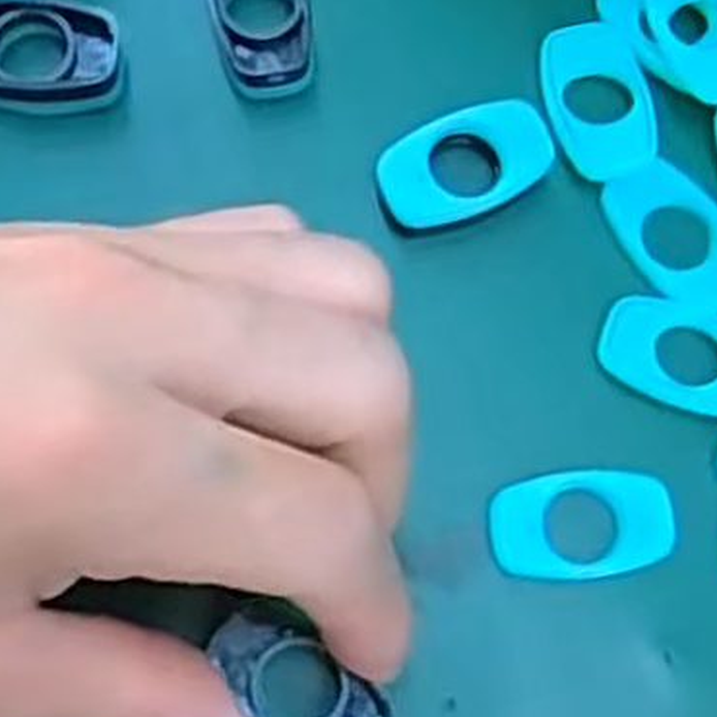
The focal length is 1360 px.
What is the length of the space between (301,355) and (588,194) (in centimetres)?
8.6

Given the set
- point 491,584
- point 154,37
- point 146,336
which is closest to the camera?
point 146,336

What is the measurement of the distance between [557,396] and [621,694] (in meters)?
0.05

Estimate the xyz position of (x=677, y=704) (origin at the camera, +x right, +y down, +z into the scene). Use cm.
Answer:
(5.6, 6.0, 23.4)

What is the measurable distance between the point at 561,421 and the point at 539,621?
0.118ft

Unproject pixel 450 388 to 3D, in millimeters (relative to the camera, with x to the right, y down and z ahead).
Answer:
(17, 5, 246)

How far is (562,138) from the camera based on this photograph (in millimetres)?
253

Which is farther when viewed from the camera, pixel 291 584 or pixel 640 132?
pixel 640 132

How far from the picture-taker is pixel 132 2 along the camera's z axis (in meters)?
0.27

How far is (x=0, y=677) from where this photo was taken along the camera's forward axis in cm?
19.0

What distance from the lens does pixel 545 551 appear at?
0.780 ft

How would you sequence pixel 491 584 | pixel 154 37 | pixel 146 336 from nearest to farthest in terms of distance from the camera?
1. pixel 146 336
2. pixel 491 584
3. pixel 154 37

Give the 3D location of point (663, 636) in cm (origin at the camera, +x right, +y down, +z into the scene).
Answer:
(5.4, 4.9, 23.6)

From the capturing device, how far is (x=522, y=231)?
25.5 cm

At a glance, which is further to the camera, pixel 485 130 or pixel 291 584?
pixel 485 130

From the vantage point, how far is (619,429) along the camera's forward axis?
243 millimetres

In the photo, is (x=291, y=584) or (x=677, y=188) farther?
(x=677, y=188)

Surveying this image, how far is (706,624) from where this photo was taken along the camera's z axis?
236 millimetres

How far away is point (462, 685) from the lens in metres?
0.23

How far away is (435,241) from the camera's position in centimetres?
25.7

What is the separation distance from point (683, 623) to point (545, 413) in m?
0.04

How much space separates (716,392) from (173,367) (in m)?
0.11

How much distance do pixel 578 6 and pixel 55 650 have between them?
158 mm
